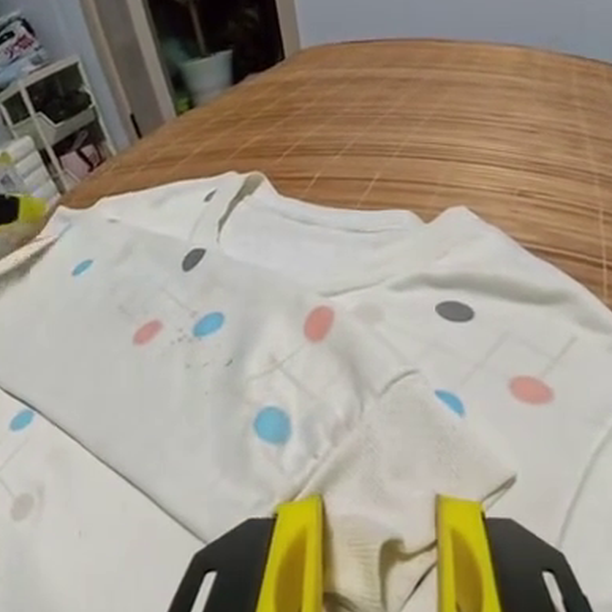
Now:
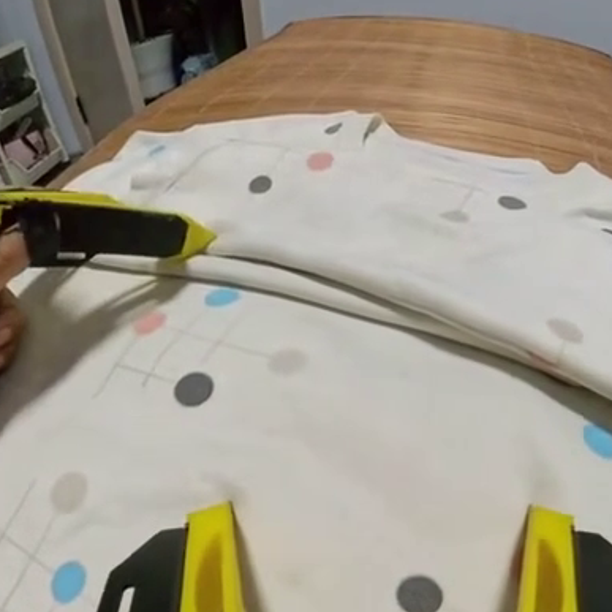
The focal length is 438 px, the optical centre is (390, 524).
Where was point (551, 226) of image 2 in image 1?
[328, 316]
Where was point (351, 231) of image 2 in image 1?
[121, 348]
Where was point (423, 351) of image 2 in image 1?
[108, 505]
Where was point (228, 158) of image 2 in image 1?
[95, 247]
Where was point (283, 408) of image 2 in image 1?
[5, 553]
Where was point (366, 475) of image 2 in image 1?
out of view
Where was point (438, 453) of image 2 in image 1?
out of view
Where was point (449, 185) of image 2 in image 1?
[247, 270]
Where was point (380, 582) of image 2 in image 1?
out of view
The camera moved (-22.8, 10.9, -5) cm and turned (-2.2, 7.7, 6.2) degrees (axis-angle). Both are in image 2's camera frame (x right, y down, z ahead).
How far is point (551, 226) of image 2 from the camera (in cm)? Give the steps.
Match in image 1: (328, 316)
Lens distortion: too large to triangulate
Depth ~ 30.8 cm
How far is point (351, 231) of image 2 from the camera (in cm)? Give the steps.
Match in image 1: (121, 348)
Lens distortion: too large to triangulate
Depth ~ 30.2 cm
